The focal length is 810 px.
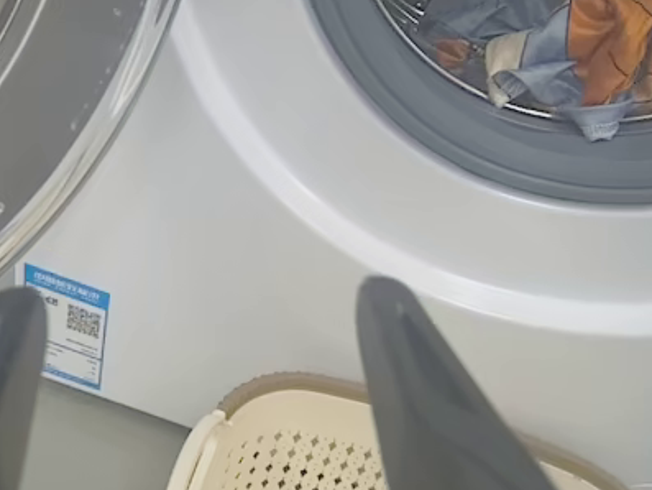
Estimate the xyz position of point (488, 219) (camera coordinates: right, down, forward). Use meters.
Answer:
(0.093, -0.015, 0.469)

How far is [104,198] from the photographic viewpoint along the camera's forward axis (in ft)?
1.580

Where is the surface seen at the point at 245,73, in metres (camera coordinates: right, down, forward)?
(-0.042, -0.094, 0.430)

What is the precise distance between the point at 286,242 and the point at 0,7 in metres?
0.242

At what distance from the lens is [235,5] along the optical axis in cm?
40.8

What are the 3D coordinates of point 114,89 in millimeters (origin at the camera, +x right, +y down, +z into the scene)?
(-68, -50, 251)

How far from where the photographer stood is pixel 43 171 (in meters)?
0.251

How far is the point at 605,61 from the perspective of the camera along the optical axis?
0.464 meters

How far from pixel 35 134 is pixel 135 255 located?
0.251 metres

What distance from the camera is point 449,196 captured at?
46.4 centimetres

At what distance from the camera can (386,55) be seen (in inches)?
16.35

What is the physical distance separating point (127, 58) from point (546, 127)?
0.288 meters

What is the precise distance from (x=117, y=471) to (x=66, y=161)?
15.55 inches

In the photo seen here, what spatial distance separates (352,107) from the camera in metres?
0.437

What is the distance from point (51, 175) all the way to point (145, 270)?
0.268 metres

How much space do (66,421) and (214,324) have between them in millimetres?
170

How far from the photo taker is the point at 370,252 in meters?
0.480

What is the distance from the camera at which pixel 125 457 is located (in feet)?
1.965
